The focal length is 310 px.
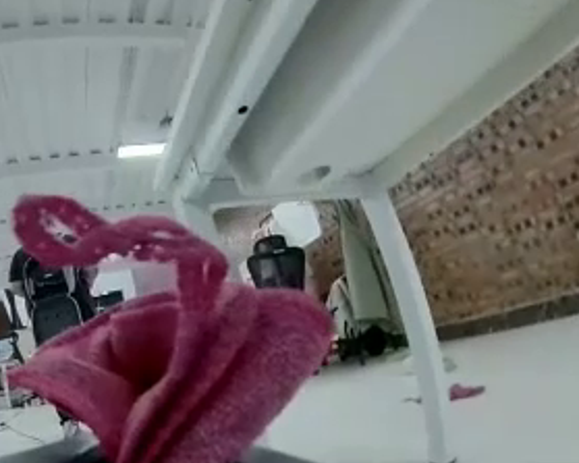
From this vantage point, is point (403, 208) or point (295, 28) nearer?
point (295, 28)

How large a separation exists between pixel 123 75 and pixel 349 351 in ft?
10.357

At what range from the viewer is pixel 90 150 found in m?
3.211

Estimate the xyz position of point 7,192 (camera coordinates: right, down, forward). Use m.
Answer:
(-3.567, -0.688, 2.978)

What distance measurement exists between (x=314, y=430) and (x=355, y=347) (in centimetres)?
139.2

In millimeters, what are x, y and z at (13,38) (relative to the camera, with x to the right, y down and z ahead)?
(-1790, -1559, 1534)

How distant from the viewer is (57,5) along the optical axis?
5.428 ft

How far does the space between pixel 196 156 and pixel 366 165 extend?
0.467m

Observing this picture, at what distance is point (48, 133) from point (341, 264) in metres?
3.353

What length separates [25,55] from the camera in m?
1.805

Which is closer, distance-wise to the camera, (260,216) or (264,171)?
(264,171)

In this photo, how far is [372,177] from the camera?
84.5cm

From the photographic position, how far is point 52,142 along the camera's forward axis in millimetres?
2769

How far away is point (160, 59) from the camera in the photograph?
8.635 ft

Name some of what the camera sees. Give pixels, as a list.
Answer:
- cloth (189, 368)

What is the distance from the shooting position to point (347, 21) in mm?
291

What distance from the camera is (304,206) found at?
9.535ft
